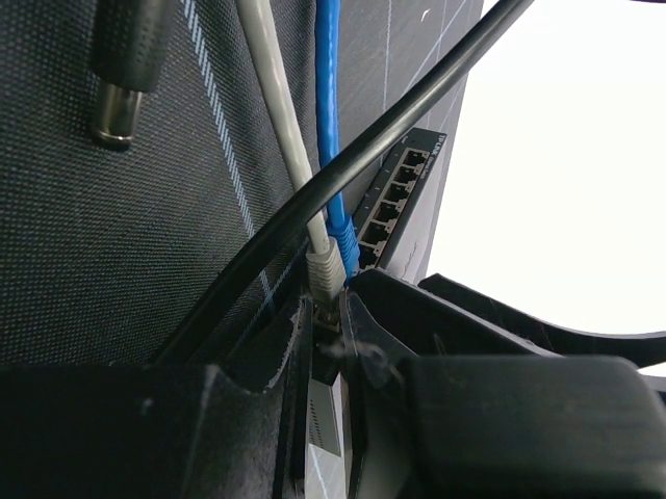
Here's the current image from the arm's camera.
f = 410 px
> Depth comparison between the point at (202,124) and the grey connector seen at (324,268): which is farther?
grey connector seen at (324,268)
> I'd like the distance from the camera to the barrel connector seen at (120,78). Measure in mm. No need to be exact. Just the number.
52
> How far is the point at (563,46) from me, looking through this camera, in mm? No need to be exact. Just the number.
404
